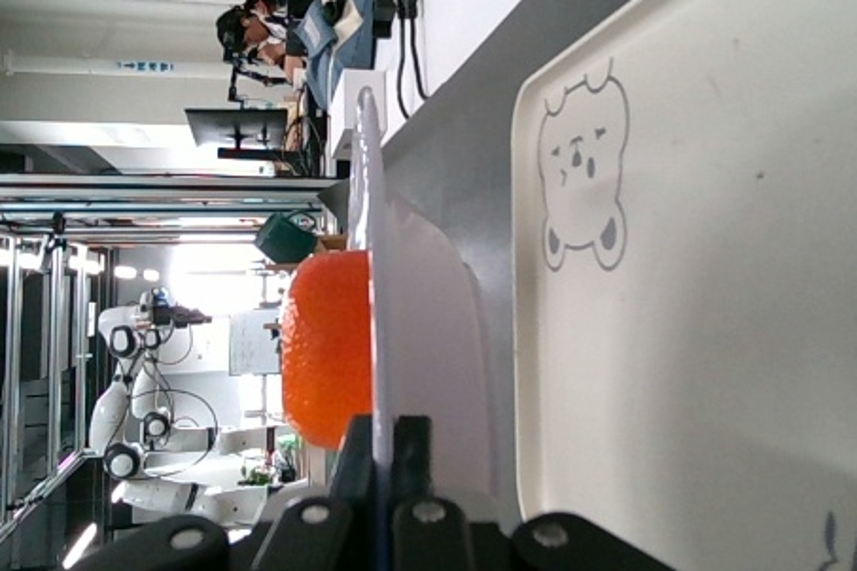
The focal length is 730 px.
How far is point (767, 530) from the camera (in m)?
0.24
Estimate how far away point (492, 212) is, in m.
0.53
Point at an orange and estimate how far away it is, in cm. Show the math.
Location: (328, 316)
Edge pixels: (325, 252), (325, 447)
Size in the image = 447 - 252 = 195 px
Actual size: about 5.6 cm
Distance from the camera = focal length * actual size / size in the image = 730 * 5.6 / 195 = 21.0 cm
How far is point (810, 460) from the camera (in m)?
0.22
